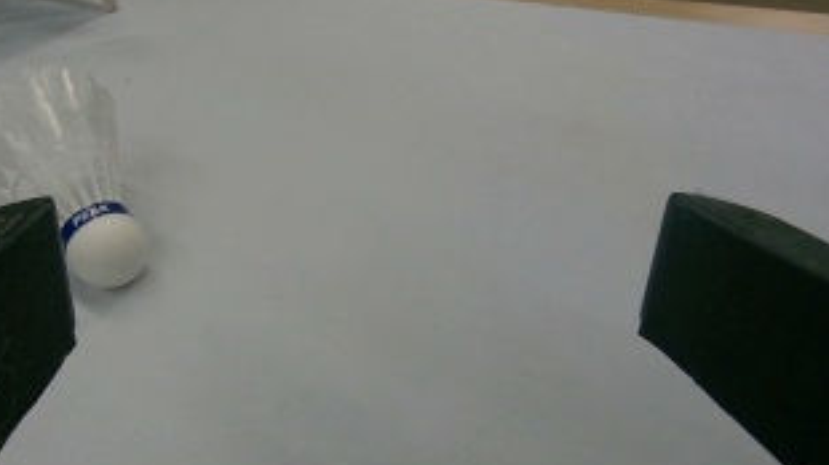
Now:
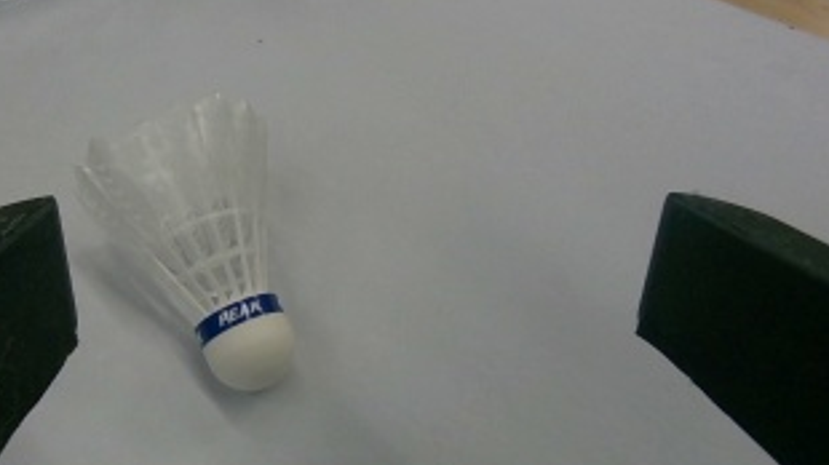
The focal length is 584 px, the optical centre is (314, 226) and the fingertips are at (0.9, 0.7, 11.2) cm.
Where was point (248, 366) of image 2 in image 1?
[99, 260]
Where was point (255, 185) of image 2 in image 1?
[100, 129]
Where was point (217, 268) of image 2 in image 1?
[71, 187]
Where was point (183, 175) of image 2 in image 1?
[33, 119]
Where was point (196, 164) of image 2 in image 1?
[44, 110]
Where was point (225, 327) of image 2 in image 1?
[77, 227]
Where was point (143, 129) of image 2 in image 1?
out of view
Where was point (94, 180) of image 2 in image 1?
out of view
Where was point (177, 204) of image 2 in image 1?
[32, 141]
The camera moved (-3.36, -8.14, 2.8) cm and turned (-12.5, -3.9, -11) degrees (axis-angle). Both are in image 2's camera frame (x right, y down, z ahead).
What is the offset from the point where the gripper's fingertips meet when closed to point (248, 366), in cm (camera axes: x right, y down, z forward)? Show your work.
Same point in image 1: (99, 260)
Lens distortion: small
With the camera's turn undone = (99, 260) rotated by (12.5, 3.9, 11) degrees = (149, 95)
Parallax in y = 95 - 366 = -271 px
Pixels from centre = 95 - 226 = -131 px
Depth = (focal length · move down - pixels from centre · move ahead) / parallax = (584 · (-8.14) - (-131) · 2.8) / (-271) = (-4753.76 - (-366.8)) / (-271) = -4386.96 / (-271) = 16.2 cm
Right of the camera = (x - centre x) · depth / focal length = (248 - 314) · 16.2 / 584 = -1.8 cm
Down from the camera = (y - centre y) · depth / focal length = (366 - 226) · 16.2 / 584 = 3.9 cm
From the fingertips = (right, down, depth) - fingertips = (-1.8, 3.9, 16.2) - (0.9, 0.7, 11.2) = (-2.7, 3.2, 5.0) cm
Would the fingertips close on that exact spot? no
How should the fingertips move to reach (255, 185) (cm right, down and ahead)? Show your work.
Same point in image 1: (100, 129)
Lens distortion: small
With the camera's turn undone = (100, 129) rotated by (12.5, 3.9, 11) degrees = (167, -43)
Parallax in y = -43 - 185 = -228 px
Pixels from centre = -43 - 226 = -269 px
Depth = (focal length · move down - pixels from centre · move ahead) / parallax = (584 · (-8.14) - (-269) · 2.8) / (-228) = (-4753.76 - (-753.2)) / (-228) = -4000.56 / (-228) = 17.5 cm
Right of the camera = (x - centre x) · depth / focal length = (255 - 314) · 17.5 / 584 = -1.8 cm
Down from the camera = (y - centre y) · depth / focal length = (185 - 226) · 17.5 / 584 = -1.2 cm
From the fingertips = (right, down, depth) - fingertips = (-1.8, -1.2, 17.5) - (0.9, 0.7, 11.2) = (-2.7, -1.9, 6.3) cm
Would the fingertips close on that exact spot? no
